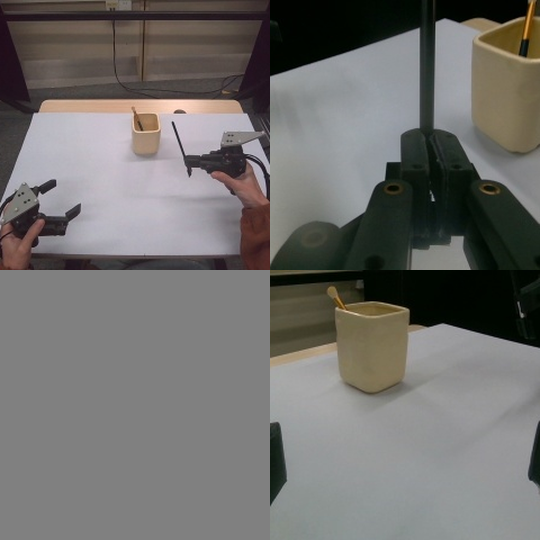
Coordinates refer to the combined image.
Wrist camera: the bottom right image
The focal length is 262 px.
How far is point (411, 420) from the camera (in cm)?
32.9
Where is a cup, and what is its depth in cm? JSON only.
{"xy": [373, 345], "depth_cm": 33.4}
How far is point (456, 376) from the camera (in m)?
0.440
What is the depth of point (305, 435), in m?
0.298
